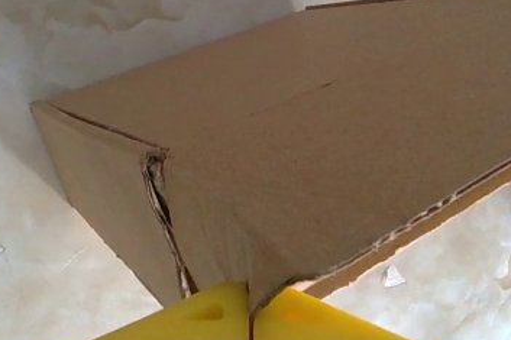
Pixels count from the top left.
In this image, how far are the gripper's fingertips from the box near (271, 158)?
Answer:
Close to 3.1cm.
